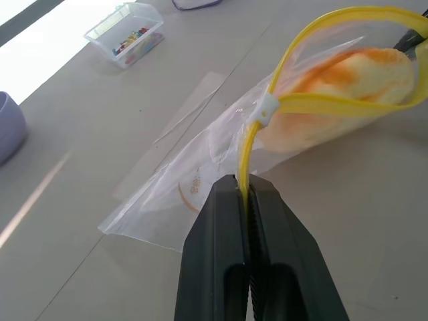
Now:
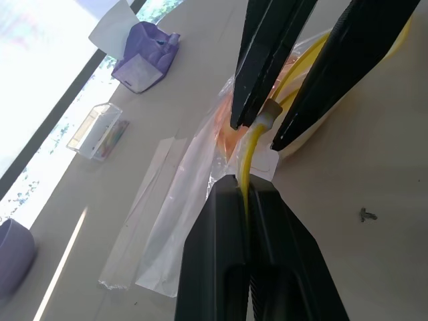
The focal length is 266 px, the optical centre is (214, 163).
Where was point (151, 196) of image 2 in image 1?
[189, 126]
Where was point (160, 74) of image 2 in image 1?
[214, 0]
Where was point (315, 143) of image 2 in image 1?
[401, 140]
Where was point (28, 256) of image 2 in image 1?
[18, 138]
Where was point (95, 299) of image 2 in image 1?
[106, 206]
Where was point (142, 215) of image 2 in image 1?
[175, 141]
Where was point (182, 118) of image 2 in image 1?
[238, 58]
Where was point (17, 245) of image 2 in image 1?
[9, 123]
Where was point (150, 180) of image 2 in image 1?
[189, 109]
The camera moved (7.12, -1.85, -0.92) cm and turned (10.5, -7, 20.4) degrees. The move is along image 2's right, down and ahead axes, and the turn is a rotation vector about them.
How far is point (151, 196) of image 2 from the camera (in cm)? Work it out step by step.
Same point in image 1: (189, 126)
Lens distortion: small
Corrected for the turn = (189, 126) rotated by (-10.5, 7, -20.4) degrees = (218, 179)
Disparity in x = 218 - 151 = 67 px
Pixels from centre = 218 - 214 = 4 px
Depth = (focal length · move right - pixels from centre · move ahead) / disparity = (266 · 7.12 - 4 · (-0.92)) / 67 = (1893.92 - (-3.68)) / 67 = 1897.6 / 67 = 28.3 cm
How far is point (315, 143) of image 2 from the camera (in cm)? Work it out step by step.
Same point in image 1: (401, 140)
Lens distortion: small
Corrected for the turn = (401, 140) rotated by (-10.5, 7, -20.4) degrees = (435, 113)
Disparity in x = 435 - 315 = 120 px
Pixels from centre = 435 - 214 = 221 px
Depth = (focal length · move right - pixels from centre · move ahead) / disparity = (266 · 7.12 - 221 · (-0.92)) / 120 = (1893.92 - (-203.32)) / 120 = 2097.24 / 120 = 17.5 cm
